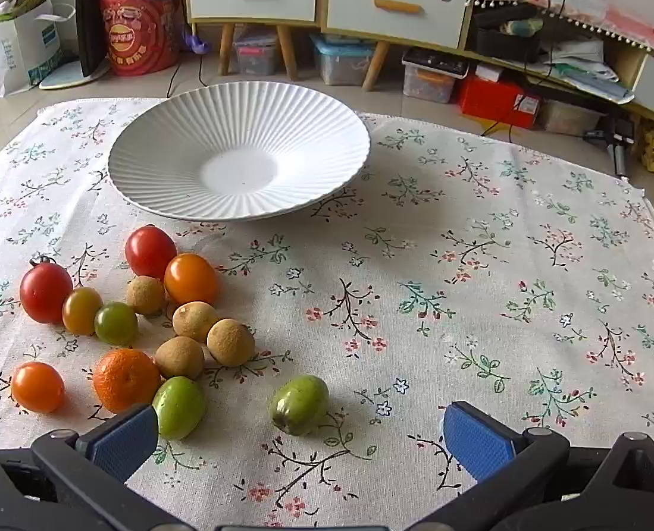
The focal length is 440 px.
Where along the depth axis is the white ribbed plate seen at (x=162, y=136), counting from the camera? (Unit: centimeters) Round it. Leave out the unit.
36
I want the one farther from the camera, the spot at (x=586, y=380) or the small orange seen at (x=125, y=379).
spot at (x=586, y=380)
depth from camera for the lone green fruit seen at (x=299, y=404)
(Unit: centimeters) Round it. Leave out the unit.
21
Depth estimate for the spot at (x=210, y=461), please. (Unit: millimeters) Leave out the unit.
201
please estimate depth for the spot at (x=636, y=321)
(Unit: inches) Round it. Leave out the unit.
11
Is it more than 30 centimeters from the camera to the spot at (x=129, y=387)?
No
